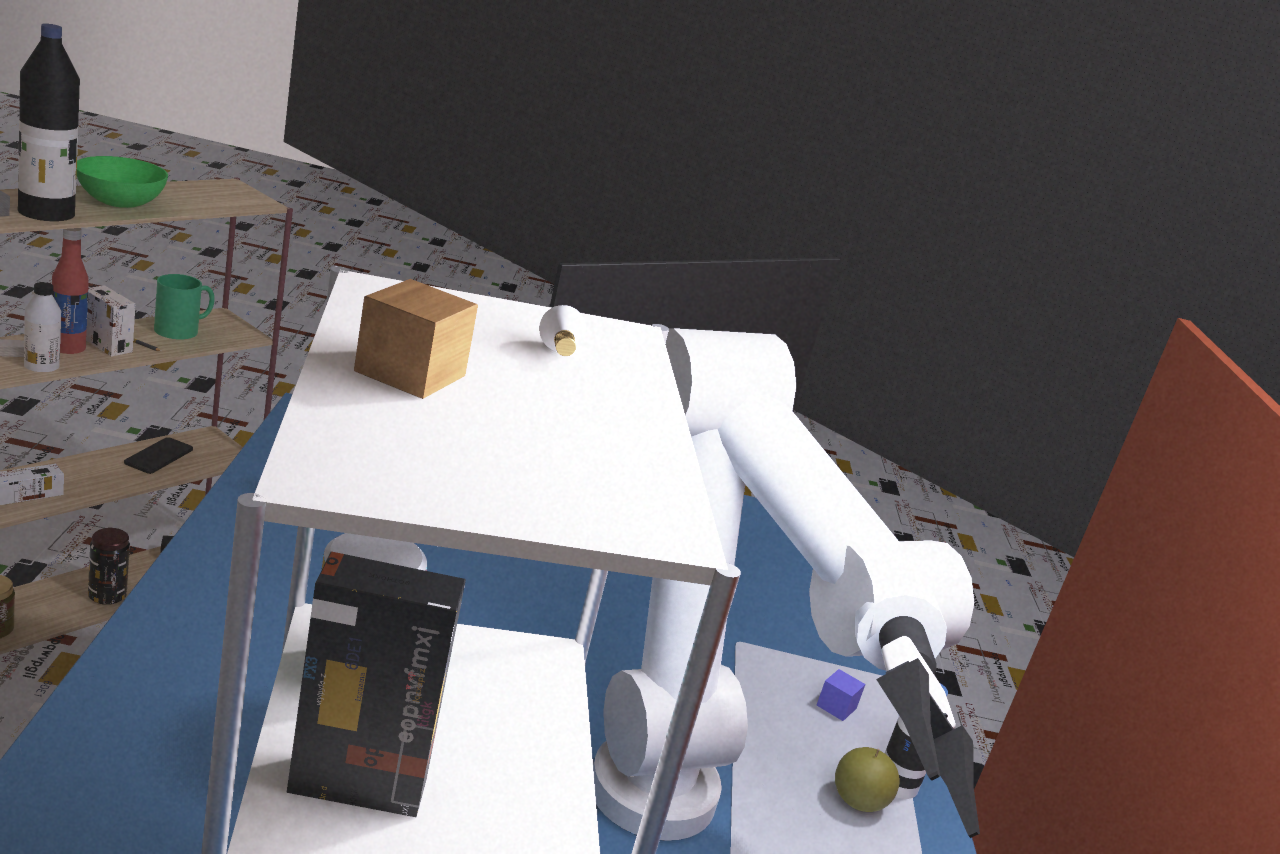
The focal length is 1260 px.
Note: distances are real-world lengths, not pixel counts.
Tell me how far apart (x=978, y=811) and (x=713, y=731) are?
1.180 m

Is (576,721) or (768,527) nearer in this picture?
(576,721)

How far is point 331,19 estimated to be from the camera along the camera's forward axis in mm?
5545

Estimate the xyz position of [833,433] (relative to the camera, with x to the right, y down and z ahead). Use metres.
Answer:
(0.655, 0.022, 4.253)

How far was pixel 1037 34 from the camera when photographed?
357.9 cm

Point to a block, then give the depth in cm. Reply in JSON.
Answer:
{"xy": [415, 337], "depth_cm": 72.9}

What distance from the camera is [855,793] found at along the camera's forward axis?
137.8 cm

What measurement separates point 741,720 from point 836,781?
0.617ft

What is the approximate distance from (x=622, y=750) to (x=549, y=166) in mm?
3845

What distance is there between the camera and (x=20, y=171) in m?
2.068

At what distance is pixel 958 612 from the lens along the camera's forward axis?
3.874ft

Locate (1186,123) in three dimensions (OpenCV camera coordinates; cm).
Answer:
(146.6, -81.4, 337.0)

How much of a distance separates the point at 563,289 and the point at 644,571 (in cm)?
95.8

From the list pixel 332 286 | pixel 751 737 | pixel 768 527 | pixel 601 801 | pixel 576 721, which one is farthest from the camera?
pixel 768 527

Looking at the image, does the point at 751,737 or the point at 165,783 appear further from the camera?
the point at 751,737

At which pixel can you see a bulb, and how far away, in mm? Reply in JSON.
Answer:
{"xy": [562, 329], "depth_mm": 831}

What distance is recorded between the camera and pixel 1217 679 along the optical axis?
1.581 meters

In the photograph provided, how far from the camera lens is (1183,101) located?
132.47 inches

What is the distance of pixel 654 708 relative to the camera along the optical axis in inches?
49.21
